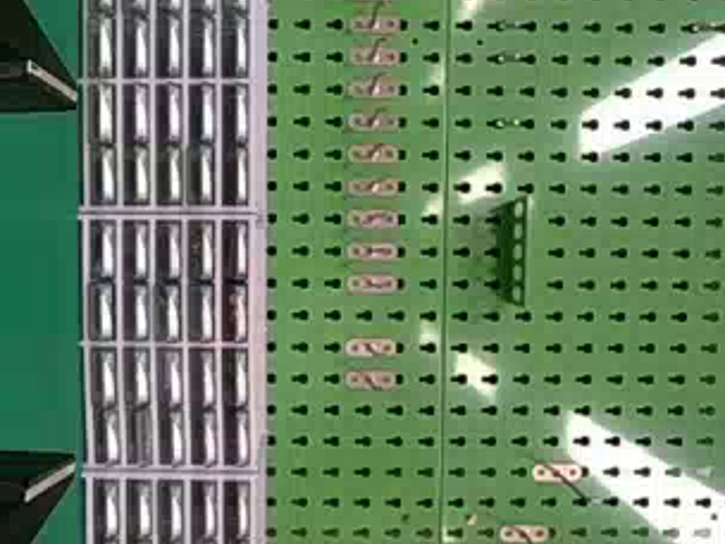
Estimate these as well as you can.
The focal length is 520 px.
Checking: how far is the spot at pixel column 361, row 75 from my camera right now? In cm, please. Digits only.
80.2

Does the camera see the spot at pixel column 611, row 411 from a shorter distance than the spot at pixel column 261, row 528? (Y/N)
N.

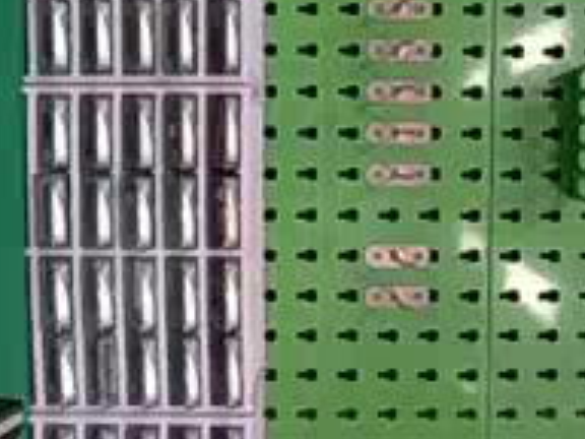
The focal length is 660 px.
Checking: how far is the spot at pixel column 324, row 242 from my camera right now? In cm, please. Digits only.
81.1

